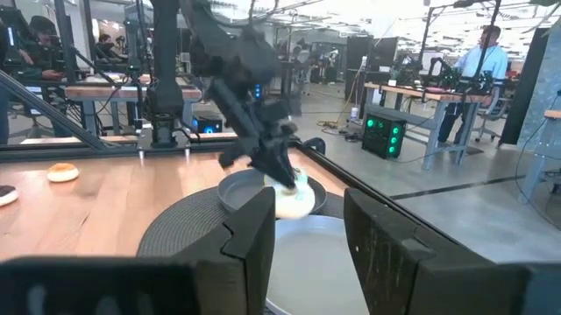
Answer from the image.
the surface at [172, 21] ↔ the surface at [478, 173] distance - 367 centimeters
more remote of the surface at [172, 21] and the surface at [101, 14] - the surface at [101, 14]
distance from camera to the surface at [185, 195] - 52 centimeters
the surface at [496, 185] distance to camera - 292 centimeters
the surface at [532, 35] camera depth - 352 centimeters
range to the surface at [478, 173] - 325 centimeters
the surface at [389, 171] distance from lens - 312 centimeters
